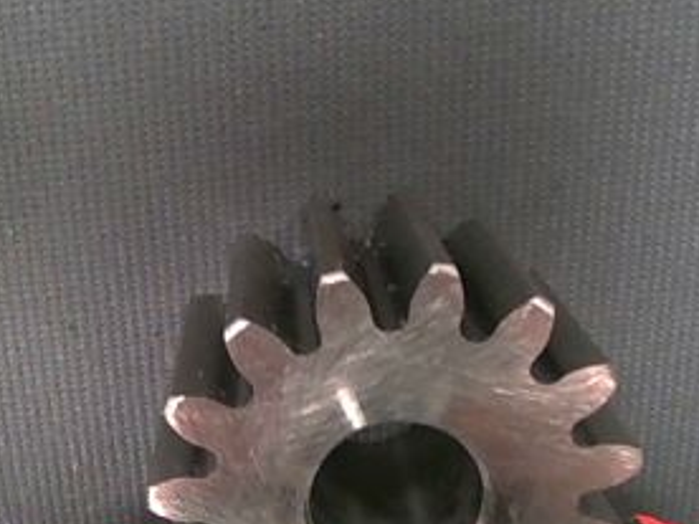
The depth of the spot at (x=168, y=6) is 3.5 inches.
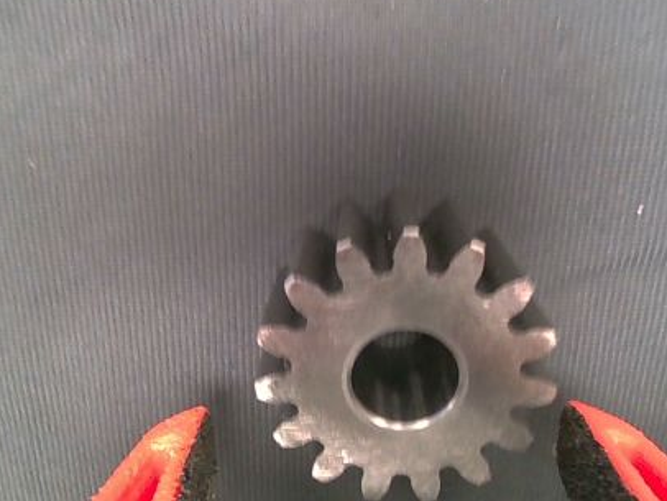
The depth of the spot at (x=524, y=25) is 3.7 inches.
